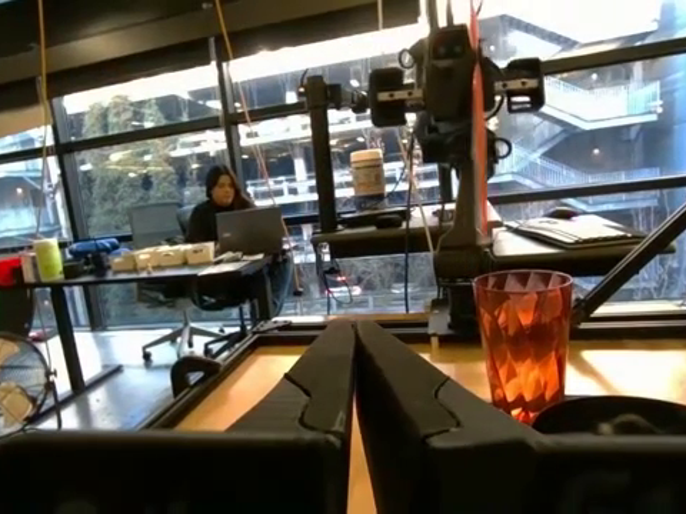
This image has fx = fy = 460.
pixel x=126, y=230 observed depth (m): 3.73
camera depth of pixel x=330, y=403 (m): 0.07
nearer the camera, pixel x=145, y=347 or pixel x=265, y=252: pixel x=265, y=252
pixel x=653, y=50 depth estimate (m): 2.90
